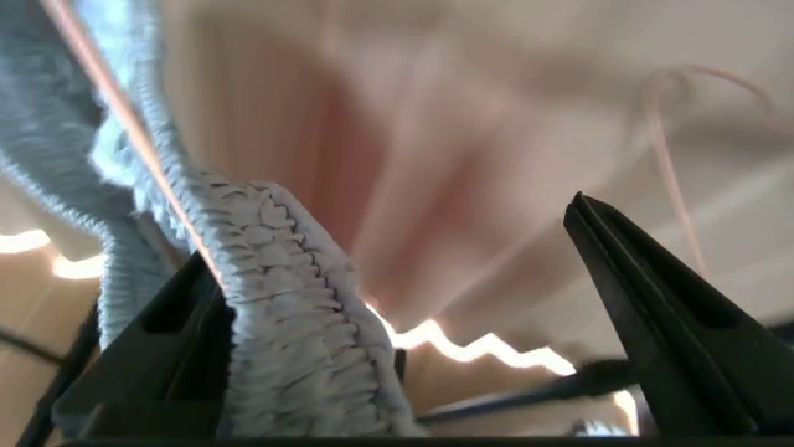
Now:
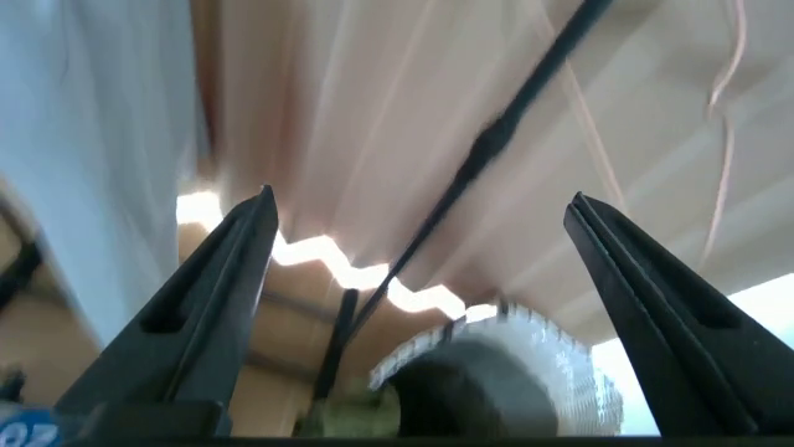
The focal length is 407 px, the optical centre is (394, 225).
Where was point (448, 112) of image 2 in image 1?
[507, 217]
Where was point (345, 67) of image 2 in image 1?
[388, 186]
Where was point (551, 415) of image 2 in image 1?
out of view
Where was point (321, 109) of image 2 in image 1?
[362, 218]
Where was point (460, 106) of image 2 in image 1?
[522, 213]
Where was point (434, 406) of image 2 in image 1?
out of view
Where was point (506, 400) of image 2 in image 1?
out of view
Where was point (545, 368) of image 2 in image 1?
out of view
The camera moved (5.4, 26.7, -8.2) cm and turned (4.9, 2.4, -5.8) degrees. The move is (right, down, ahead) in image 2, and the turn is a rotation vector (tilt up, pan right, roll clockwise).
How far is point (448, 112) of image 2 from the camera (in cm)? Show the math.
In image 1: (507, 217)
Lens distortion: small
Corrected for the turn = (507, 217) rotated by (-4.9, -2.4, 5.8) degrees = (488, 262)
Shift in y = 262 - 112 = 150 px
Pixels from centre = 262 - 225 = 37 px
Depth = (focal length · move down - pixels from centre · move ahead) / shift = (407 · 26.7 - 37 · (-8.2)) / 150 = (10866.9 - (-303.4)) / 150 = 11170.3 / 150 = 74.5 cm
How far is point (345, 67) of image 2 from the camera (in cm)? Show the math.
In image 1: (388, 186)
Lens distortion: small
Corrected for the turn = (388, 186) rotated by (-4.9, -2.4, 5.8) degrees = (373, 220)
Shift in y = 220 - 67 = 153 px
Pixels from centre = 220 - 225 = -5 px
Depth = (focal length · move down - pixels from centre · move ahead) / shift = (407 · 26.7 - (-5) · (-8.2)) / 153 = (10866.9 - 41) / 153 = 10825.9 / 153 = 70.8 cm
